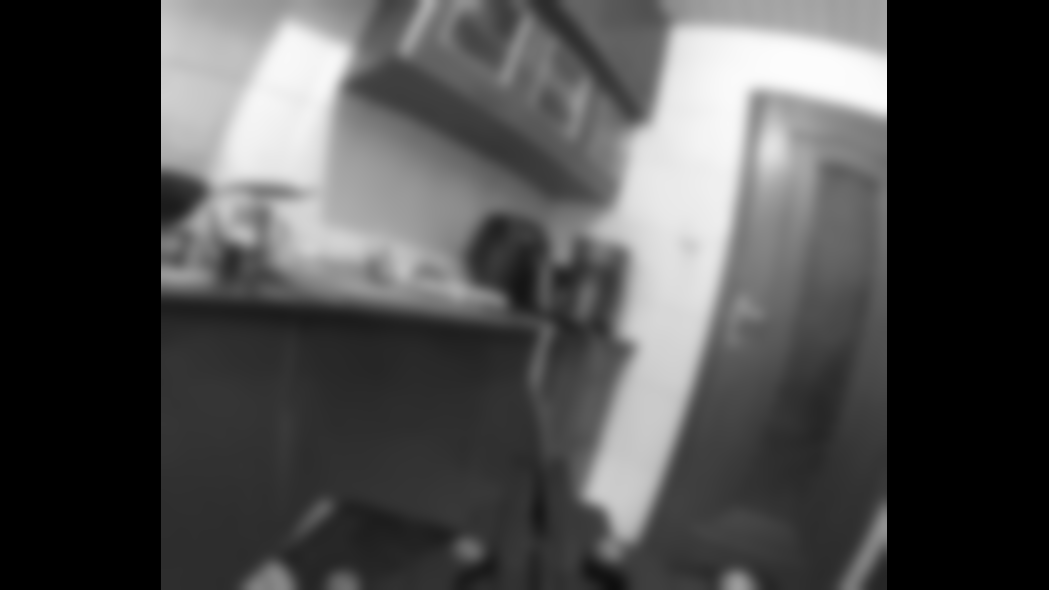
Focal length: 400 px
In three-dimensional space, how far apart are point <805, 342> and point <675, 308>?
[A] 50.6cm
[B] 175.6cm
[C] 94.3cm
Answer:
A
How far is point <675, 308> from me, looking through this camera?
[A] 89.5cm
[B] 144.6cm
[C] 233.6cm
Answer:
B
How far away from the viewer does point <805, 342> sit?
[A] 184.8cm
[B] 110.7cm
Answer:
B
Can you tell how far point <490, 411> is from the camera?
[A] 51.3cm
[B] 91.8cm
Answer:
B
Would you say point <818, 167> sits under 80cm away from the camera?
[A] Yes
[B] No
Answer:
B
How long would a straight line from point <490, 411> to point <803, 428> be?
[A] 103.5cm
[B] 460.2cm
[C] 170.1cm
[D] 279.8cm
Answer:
A
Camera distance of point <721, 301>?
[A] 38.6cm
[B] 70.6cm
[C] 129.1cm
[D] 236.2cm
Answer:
C
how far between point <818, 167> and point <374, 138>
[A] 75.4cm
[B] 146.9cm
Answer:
B
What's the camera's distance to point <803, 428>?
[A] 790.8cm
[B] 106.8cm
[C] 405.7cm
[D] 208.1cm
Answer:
B
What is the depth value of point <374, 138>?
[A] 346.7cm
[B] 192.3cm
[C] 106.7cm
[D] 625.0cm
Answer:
C
